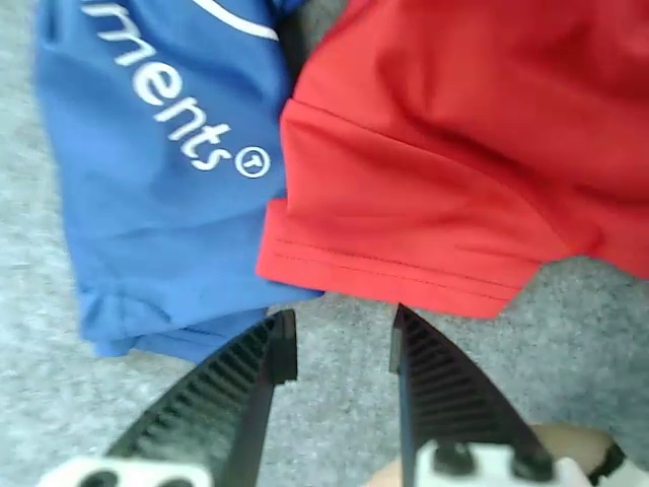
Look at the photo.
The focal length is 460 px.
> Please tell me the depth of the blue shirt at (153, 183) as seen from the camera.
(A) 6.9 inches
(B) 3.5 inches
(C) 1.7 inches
A
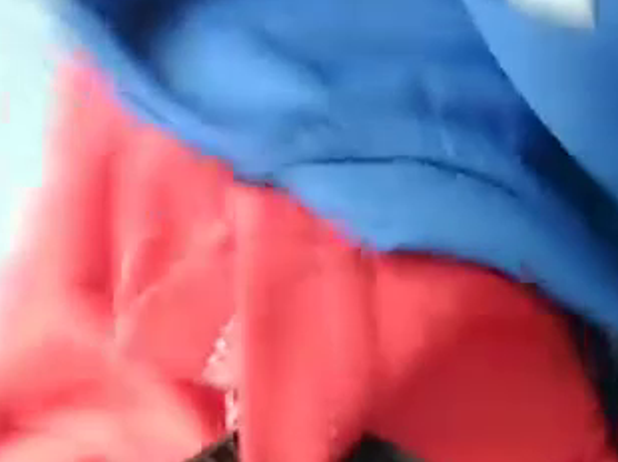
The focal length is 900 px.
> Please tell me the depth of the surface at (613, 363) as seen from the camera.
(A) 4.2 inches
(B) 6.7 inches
B
